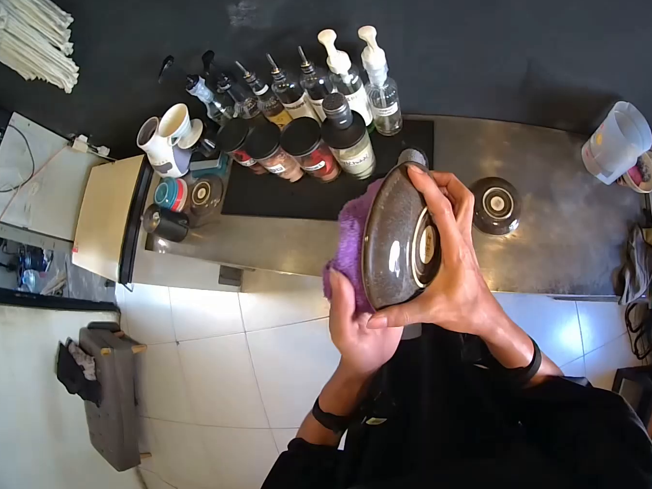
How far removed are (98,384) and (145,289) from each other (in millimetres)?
886

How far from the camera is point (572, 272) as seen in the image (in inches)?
21.55

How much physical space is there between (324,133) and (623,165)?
0.711 m

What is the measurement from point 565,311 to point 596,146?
1.016 metres

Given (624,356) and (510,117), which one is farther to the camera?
(624,356)

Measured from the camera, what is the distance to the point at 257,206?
0.823 m

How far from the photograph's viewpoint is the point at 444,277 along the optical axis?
23.9cm

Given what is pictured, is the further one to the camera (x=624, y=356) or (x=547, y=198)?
(x=624, y=356)

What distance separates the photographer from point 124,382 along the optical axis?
1648mm

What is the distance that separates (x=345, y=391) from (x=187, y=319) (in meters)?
1.842

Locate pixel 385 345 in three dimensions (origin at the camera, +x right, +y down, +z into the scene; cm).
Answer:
(5.5, 9.5, 26.6)

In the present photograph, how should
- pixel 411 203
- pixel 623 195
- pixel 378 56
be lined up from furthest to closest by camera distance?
pixel 623 195, pixel 378 56, pixel 411 203

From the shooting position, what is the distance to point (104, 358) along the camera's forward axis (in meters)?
1.559

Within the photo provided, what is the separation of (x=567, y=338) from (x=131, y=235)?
2023 mm

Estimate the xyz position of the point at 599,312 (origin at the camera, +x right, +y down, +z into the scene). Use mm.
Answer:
(1435, 377, 1042)

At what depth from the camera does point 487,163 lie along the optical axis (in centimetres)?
66.1

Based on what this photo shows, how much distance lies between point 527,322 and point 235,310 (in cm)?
158.7

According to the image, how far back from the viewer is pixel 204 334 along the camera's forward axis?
1742mm

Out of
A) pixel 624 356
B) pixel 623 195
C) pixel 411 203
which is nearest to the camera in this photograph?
pixel 411 203

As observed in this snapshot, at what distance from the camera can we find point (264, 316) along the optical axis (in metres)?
1.616

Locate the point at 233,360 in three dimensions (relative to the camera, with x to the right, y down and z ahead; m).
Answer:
(-0.568, 0.696, 1.631)

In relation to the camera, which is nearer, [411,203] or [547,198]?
[411,203]

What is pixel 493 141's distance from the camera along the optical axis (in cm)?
65.9
